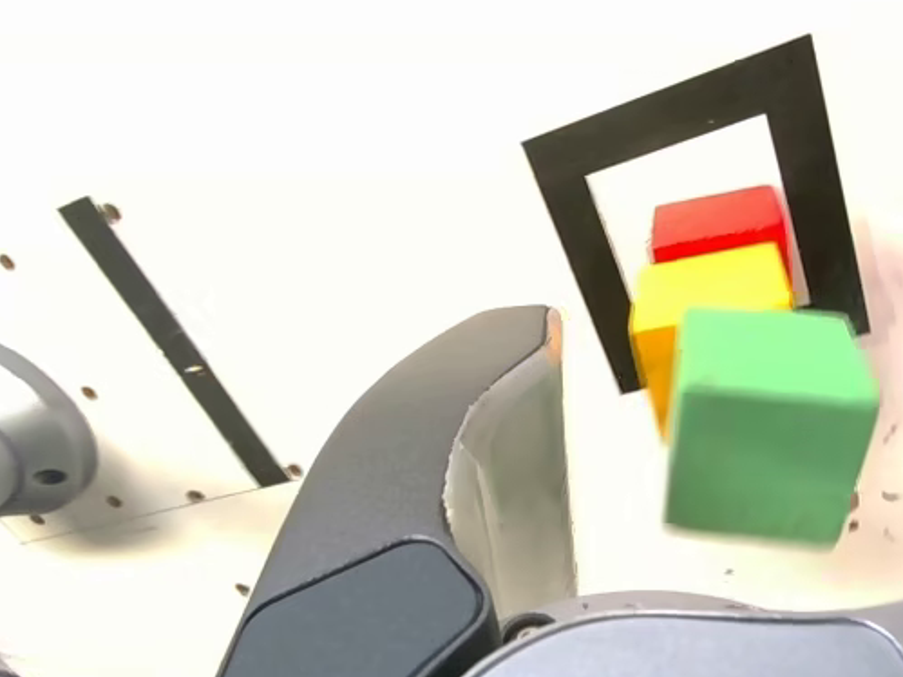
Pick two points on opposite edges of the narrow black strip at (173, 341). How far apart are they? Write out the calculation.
Real size ~ 14.8 cm
Edge pixels: (73, 204), (277, 483)
Apparent size = sqrt((277 - 73)**2 + (483 - 204)**2) = 346 px
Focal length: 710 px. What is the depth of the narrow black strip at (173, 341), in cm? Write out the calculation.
Depth = focal length * real size / apparent size = 710 * 14.8 / 346 = 30.4 cm
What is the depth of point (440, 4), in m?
0.22
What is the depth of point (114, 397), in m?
0.33
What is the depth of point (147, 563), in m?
0.40
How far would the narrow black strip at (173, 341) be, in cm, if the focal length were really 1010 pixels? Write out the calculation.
Depth = focal length * real size / apparent size = 1010 * 14.8 / 346 = 43.2 cm
